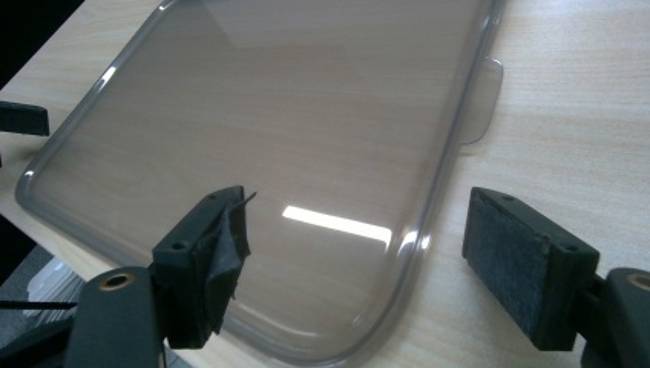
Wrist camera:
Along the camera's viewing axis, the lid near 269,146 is 7.2 in out.
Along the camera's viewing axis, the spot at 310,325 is 4.9 in out.
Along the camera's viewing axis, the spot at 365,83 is 6.9 in out.
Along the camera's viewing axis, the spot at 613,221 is 4.1 in out.
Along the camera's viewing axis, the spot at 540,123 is 5.0 in out.
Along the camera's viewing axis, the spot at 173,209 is 7.4 in out.
